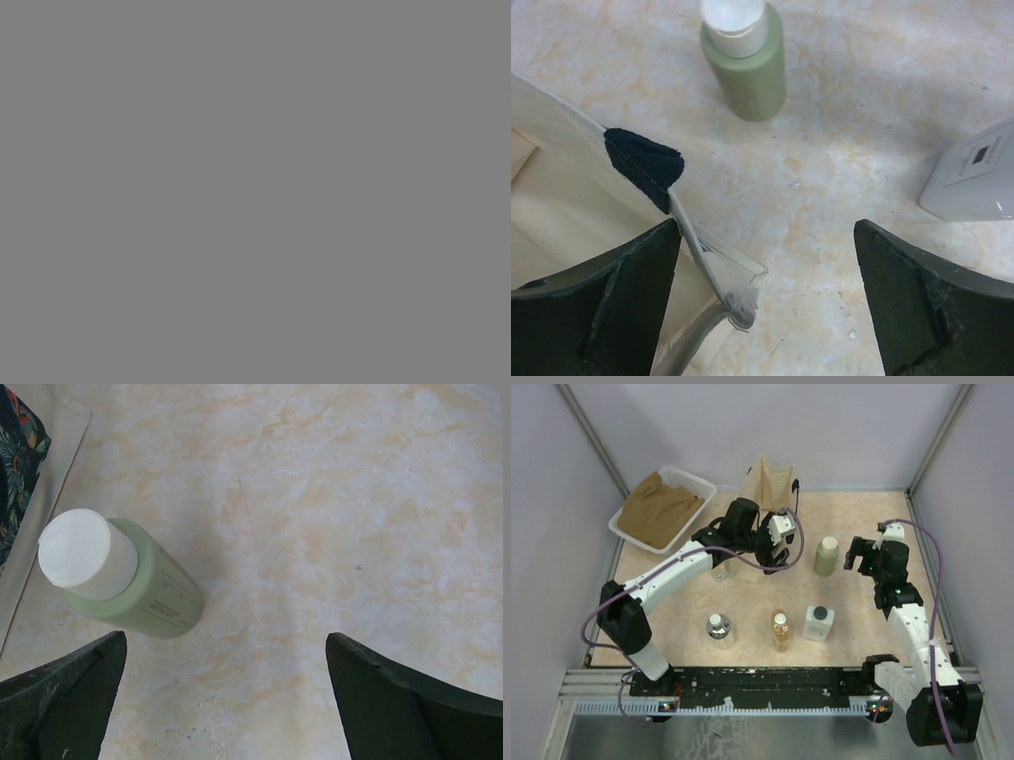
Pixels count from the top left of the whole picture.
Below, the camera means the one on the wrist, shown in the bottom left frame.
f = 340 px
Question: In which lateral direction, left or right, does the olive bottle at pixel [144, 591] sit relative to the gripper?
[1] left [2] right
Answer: 1

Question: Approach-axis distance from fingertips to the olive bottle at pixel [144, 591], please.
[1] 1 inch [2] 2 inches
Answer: 2

